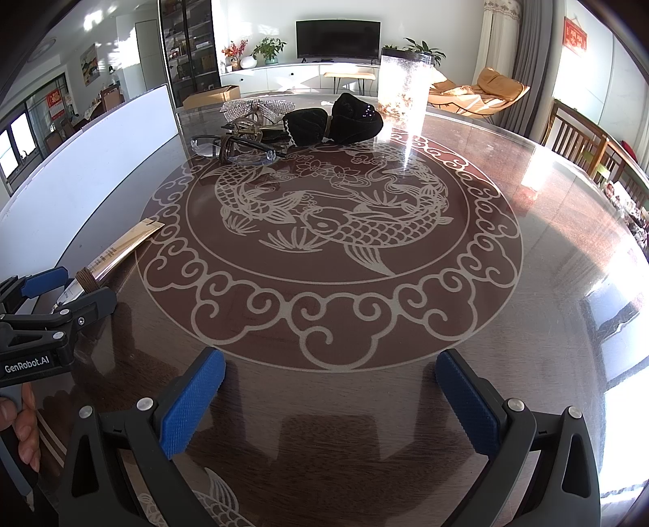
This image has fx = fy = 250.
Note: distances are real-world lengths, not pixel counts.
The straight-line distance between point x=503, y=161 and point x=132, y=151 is 53.4 centimeters.
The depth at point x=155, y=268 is 14.8 centimeters.
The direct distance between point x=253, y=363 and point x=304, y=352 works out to 2.6 centimeters.
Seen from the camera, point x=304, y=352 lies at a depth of 11.7 centimeters.
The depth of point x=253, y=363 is 11.3 centimeters.
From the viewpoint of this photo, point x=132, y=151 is 24.0 centimeters away.
